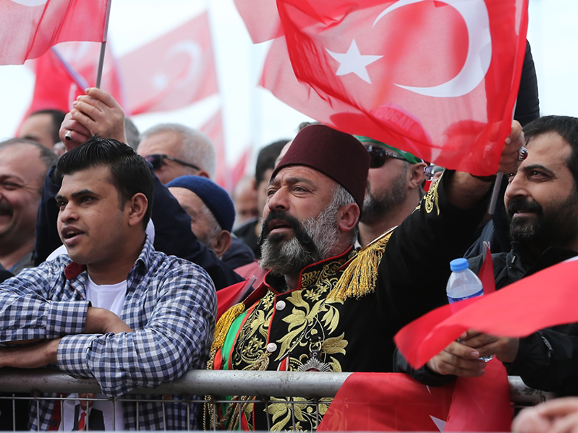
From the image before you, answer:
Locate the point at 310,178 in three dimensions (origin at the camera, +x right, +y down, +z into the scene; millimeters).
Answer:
(106, -187, 8749)

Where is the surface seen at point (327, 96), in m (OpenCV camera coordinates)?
(0.16, -0.49, 7.35)

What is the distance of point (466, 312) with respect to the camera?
511cm

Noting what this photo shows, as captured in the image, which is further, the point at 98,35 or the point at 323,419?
the point at 98,35

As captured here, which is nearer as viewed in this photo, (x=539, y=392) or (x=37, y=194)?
(x=539, y=392)

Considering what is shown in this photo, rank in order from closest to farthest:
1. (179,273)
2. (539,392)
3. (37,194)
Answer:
(539,392) < (179,273) < (37,194)

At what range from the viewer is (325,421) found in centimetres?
647

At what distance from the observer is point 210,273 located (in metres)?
9.14

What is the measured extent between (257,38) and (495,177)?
58.2 inches

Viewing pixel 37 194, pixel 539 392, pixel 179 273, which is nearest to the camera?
pixel 539 392

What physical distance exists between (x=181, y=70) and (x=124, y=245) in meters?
19.5

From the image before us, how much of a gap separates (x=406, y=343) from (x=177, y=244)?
3342mm

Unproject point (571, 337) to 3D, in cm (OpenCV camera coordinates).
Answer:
(99, 43, 632)

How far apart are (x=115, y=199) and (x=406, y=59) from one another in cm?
155

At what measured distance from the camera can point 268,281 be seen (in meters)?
8.41

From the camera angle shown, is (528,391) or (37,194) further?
(37,194)

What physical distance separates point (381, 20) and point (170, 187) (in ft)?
14.2

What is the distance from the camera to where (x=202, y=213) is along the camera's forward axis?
11.1 metres

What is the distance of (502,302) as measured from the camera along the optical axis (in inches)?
201

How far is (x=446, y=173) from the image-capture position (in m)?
6.71

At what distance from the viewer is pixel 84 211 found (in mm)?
7815

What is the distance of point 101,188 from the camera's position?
7.90 meters

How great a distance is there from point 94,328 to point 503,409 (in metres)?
1.71
